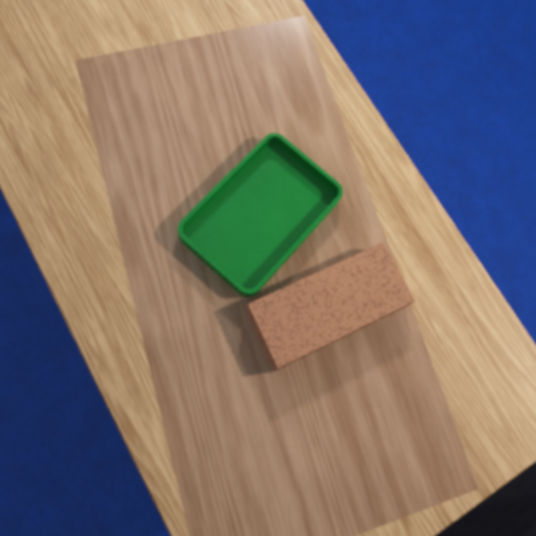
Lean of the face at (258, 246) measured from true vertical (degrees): 90
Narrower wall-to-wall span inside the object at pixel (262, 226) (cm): 12.0
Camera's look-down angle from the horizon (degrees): 75
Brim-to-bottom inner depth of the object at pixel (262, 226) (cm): 2.1
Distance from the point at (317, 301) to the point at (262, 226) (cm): 12.7
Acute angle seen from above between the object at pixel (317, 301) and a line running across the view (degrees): 26
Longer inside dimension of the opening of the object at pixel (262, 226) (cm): 18.4
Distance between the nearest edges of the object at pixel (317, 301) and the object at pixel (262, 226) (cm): 1.1
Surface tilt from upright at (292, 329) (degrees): 90
